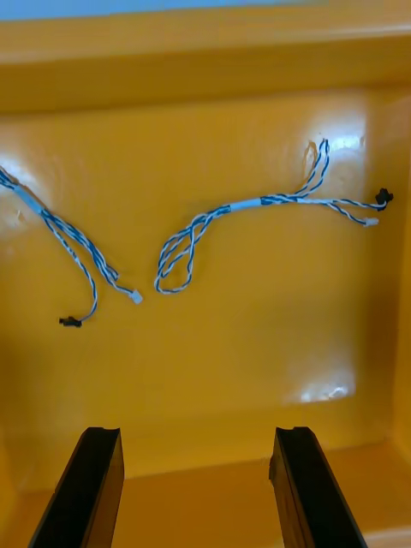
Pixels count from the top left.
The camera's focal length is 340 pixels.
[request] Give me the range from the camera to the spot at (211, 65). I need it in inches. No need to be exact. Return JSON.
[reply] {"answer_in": 6}
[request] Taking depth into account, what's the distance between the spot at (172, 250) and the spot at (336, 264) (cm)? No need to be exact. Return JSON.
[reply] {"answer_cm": 11}
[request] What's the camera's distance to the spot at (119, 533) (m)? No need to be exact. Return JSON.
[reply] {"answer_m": 0.23}
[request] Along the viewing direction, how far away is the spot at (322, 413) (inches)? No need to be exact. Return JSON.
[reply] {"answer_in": 10}
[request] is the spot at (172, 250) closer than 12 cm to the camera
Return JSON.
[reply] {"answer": false}
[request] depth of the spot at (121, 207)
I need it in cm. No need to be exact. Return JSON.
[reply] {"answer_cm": 21}
